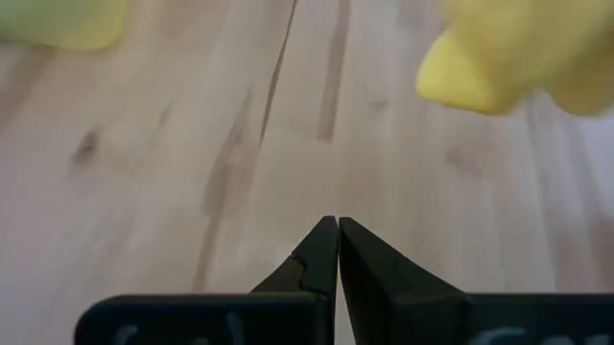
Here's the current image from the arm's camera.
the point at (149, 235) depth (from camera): 145 mm
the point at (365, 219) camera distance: 184 mm
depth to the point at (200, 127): 172 mm
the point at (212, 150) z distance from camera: 169 mm
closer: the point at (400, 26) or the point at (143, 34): the point at (143, 34)
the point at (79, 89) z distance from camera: 158 mm
